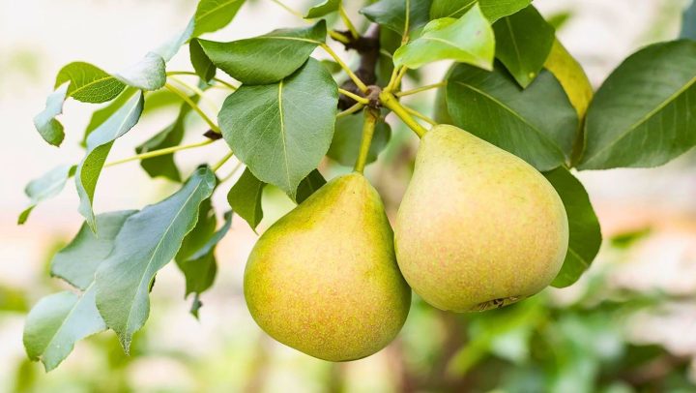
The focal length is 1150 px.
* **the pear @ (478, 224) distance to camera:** 48.4 cm
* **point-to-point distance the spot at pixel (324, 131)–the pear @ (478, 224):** 8.0 cm
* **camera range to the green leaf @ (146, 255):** 52.6 cm
